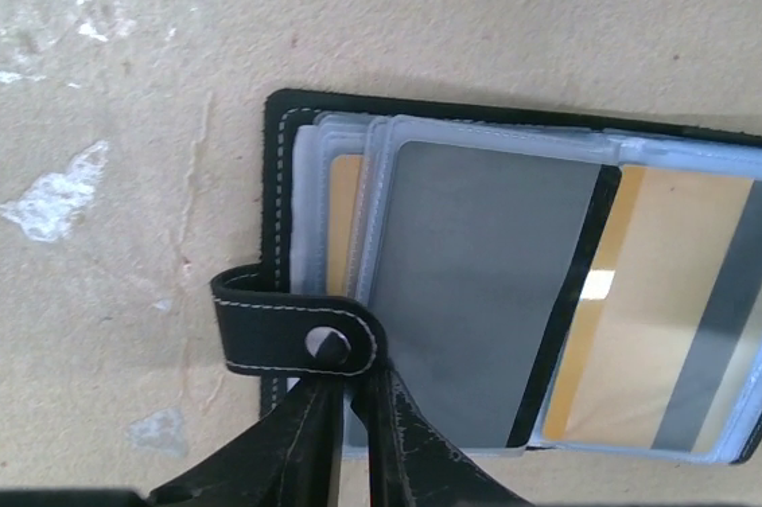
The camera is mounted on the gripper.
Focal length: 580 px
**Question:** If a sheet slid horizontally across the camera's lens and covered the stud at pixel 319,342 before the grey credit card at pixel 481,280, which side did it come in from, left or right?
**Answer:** left

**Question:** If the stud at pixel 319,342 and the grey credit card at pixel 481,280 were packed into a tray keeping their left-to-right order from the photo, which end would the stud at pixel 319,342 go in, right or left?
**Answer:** left

